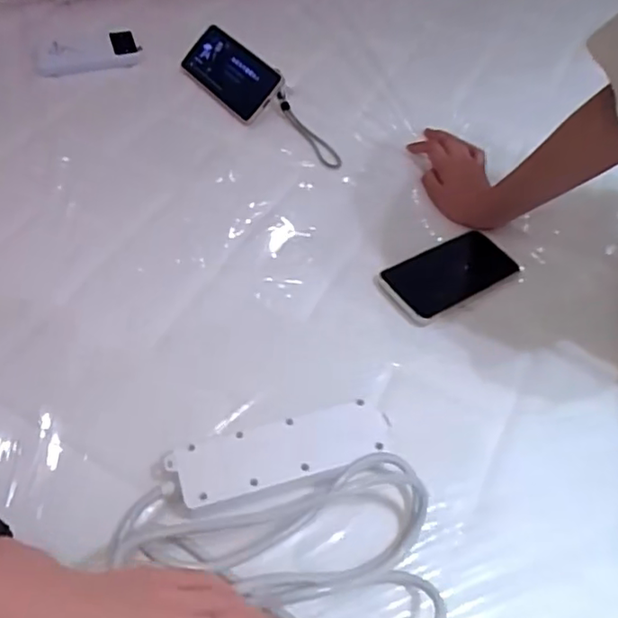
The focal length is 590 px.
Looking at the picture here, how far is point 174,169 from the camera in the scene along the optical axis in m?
0.745

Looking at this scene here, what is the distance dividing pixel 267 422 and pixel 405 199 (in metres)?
0.352

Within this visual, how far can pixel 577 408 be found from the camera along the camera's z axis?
0.595 m

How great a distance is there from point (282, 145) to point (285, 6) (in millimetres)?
383

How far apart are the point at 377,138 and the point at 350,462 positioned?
489mm

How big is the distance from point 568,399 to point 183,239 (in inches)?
17.30

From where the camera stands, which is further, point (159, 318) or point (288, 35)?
point (288, 35)

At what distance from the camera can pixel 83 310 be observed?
59.7cm

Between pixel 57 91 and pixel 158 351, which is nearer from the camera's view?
pixel 158 351

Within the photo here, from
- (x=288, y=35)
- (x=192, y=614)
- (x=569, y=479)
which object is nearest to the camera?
(x=192, y=614)

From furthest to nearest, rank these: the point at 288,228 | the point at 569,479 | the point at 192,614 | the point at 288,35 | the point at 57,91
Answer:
the point at 288,35
the point at 57,91
the point at 288,228
the point at 569,479
the point at 192,614

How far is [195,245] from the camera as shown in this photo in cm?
67.7

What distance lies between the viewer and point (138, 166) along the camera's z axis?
75.1 cm

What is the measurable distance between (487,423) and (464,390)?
0.035 m

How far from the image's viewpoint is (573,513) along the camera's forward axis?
1.707 ft

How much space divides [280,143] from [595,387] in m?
0.459

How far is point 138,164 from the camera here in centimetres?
75.4

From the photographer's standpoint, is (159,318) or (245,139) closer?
(159,318)

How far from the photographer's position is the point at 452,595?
0.475 metres

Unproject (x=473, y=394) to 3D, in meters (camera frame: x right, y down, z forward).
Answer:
(0.152, 0.078, 0.578)

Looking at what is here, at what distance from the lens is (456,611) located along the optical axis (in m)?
0.470

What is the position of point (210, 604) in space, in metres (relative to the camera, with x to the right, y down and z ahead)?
(-0.057, 0.166, 0.342)

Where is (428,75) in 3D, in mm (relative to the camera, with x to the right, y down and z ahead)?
(185, -367, 915)
